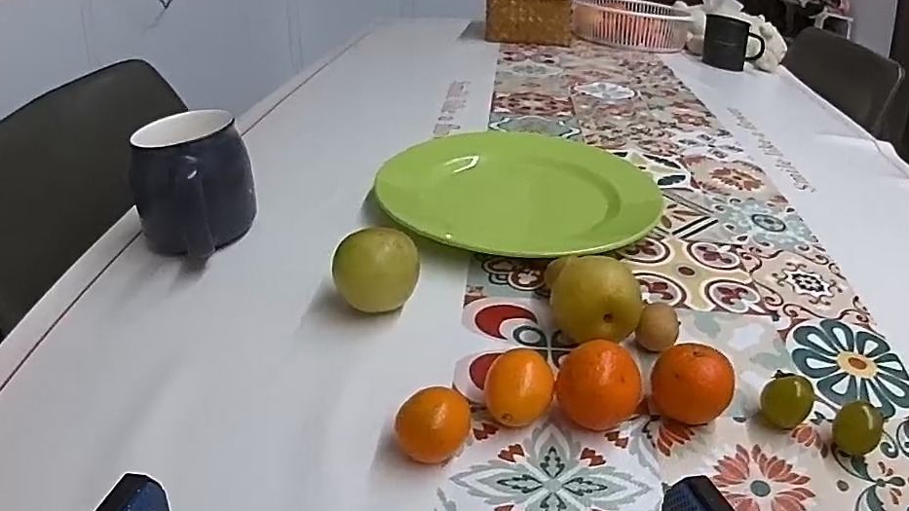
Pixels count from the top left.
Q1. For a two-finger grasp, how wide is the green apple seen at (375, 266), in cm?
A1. 4.8 centimetres.

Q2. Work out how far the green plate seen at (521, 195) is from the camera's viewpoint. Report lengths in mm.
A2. 460 millimetres.

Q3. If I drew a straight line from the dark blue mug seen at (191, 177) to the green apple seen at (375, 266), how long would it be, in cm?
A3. 13.8 centimetres.

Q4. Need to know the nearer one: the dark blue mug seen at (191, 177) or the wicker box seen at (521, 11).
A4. The dark blue mug.

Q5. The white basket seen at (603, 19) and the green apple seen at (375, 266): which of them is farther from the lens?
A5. The white basket.

